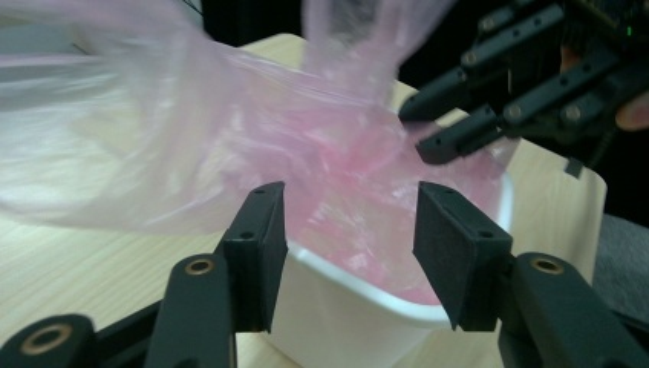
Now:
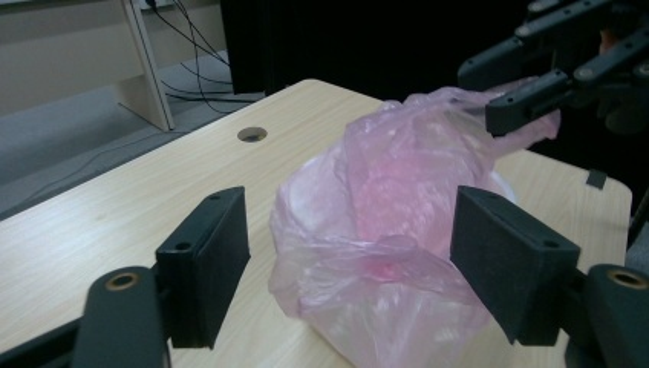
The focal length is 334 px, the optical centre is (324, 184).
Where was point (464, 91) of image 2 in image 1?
moved
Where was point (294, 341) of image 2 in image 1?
hidden
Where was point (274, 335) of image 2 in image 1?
hidden
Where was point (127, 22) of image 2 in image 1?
out of view
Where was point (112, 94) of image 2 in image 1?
[64, 31]
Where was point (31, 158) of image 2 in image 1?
out of view
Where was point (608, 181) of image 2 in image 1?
[584, 171]
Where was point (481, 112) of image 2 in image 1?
moved
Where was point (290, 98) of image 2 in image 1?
[264, 51]
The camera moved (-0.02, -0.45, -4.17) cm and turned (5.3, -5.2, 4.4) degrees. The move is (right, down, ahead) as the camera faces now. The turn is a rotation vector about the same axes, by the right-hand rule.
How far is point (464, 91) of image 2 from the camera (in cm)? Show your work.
Match in image 1: it moved, so can't triangulate
Estimated depth ≈ 20.8 cm
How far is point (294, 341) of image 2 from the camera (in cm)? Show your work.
Match in image 1: hidden, so can't triangulate
Estimated depth ≈ 29.5 cm
